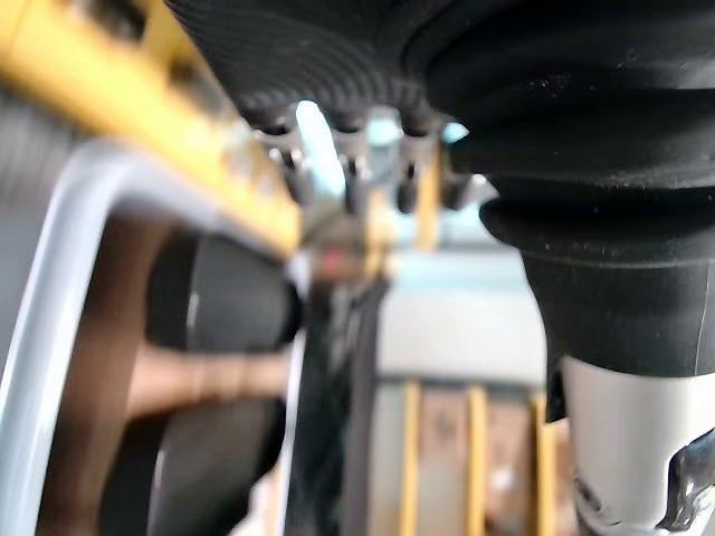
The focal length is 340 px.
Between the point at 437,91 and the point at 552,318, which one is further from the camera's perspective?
the point at 552,318

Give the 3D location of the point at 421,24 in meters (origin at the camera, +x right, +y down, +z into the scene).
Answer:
(0.010, -0.046, 0.062)

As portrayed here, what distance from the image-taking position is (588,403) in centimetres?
10.1

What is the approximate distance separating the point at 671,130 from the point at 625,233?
0.065ft

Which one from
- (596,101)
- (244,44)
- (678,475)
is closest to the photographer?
(596,101)

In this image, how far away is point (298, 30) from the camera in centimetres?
7.1

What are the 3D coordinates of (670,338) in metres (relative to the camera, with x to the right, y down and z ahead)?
(0.069, 0.014, 0.077)

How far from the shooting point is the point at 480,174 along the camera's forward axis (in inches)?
2.89

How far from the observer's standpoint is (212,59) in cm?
7.8

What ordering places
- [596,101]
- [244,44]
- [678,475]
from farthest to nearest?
1. [678,475]
2. [244,44]
3. [596,101]

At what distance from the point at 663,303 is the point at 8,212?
0.342 m

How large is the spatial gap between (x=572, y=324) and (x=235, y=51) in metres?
0.107

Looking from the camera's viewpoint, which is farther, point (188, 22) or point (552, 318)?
point (552, 318)

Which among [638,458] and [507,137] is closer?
[507,137]

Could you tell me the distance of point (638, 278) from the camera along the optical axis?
0.072 m

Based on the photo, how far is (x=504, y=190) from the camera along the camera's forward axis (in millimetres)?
79

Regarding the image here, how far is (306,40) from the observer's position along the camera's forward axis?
0.073m

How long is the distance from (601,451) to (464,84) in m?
0.120

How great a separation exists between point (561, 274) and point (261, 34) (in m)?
0.088

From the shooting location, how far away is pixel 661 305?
0.239 ft

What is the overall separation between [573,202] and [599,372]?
0.054m

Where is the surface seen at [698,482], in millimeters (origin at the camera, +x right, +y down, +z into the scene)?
(97, 60, 98)

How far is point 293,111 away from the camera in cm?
10.4
